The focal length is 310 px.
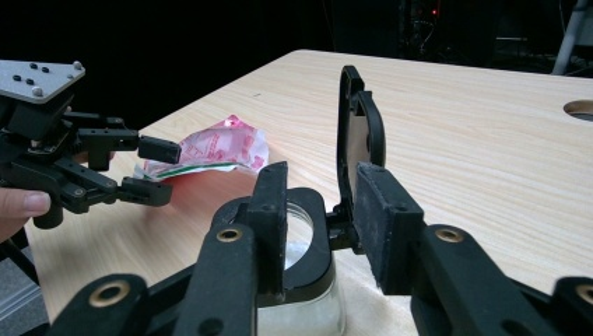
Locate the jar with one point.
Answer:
[301,280]

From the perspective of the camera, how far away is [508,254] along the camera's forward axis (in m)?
0.226

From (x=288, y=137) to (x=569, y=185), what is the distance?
297 mm

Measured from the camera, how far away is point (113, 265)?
0.294 m

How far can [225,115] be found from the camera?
19.99 inches

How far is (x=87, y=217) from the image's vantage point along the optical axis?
1.189 feet

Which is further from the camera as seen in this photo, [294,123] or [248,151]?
[294,123]

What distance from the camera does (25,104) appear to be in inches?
8.19

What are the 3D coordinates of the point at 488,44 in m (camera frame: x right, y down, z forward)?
(0.919, -0.589, 1.439)

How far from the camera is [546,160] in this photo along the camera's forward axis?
11.49 inches

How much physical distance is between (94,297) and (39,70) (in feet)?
0.785

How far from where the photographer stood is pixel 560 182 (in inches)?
10.55

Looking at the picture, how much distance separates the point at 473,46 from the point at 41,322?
7.115 ft

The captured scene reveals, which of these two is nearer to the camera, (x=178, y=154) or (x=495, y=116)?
(x=178, y=154)

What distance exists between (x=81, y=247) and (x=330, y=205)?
26.9 cm

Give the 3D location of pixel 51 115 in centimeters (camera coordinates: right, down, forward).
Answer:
(-17.7, -3.8, 21.8)

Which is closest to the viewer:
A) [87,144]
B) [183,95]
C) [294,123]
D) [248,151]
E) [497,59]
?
[87,144]

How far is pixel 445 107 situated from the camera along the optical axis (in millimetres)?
402
